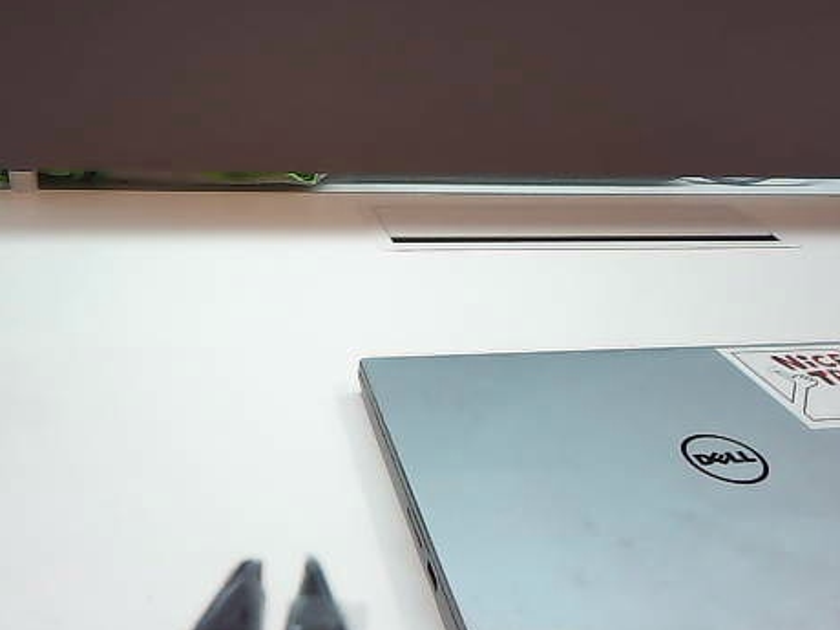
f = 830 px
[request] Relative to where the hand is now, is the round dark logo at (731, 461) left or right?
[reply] right
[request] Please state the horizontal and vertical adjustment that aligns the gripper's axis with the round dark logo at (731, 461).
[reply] 18.8 cm to the right, then 20.5 cm down
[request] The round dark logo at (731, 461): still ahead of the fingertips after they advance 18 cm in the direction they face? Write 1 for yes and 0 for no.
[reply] 1
